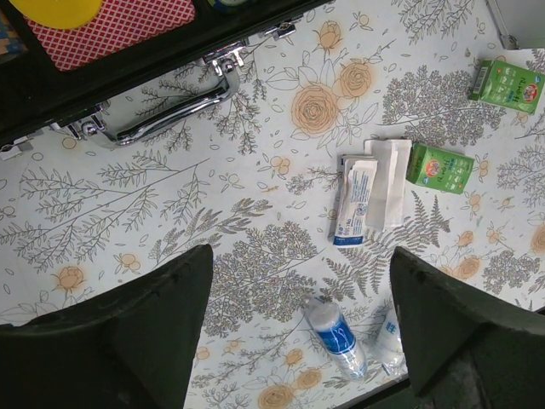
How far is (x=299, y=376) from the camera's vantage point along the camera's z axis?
1.278 ft

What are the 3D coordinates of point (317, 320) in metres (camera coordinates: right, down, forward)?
(0.042, 0.108, 0.338)

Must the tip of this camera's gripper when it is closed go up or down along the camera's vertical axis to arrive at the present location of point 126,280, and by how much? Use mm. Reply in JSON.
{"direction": "down", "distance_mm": 42}

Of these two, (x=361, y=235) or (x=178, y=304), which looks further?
(x=361, y=235)

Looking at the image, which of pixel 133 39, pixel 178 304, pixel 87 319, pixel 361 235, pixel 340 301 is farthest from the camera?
pixel 340 301

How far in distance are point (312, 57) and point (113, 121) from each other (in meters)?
0.15

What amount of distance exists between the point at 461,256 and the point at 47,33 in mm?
403

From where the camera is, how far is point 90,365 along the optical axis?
69 millimetres

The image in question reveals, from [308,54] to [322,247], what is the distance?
16.7 cm

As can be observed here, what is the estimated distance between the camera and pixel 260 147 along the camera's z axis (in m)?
0.29

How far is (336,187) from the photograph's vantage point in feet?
1.05

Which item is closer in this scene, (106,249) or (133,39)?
(133,39)

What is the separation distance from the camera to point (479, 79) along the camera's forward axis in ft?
1.01

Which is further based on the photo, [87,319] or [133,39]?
[133,39]

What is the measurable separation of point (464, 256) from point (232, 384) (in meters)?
0.28

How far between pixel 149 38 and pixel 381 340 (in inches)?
13.37

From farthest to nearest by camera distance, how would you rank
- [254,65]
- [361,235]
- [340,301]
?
[340,301], [361,235], [254,65]

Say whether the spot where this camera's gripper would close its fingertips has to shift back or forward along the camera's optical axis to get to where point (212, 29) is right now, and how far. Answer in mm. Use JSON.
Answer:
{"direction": "forward", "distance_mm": 75}

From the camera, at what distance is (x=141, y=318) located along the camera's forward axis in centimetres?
8.9

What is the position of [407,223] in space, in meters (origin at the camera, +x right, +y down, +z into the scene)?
(0.133, 0.019, 0.351)

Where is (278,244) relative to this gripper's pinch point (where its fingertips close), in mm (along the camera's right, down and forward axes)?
(-5, 16, 180)

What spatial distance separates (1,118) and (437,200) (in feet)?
1.13

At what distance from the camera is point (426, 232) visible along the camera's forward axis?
0.36m

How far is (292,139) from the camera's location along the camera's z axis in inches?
11.71

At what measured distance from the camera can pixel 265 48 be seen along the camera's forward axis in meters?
0.27

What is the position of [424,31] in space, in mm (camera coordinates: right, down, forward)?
(124, -141, 288)

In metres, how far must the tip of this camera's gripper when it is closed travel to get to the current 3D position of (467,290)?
0.07
